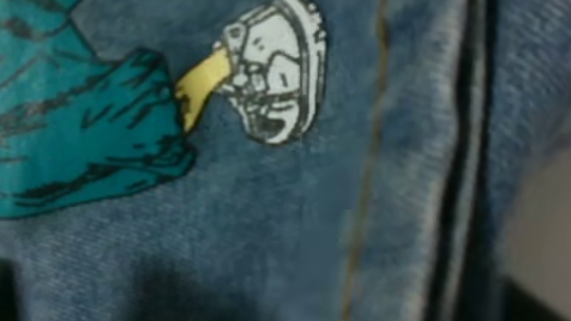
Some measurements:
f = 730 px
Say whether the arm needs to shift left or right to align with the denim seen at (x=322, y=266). Right
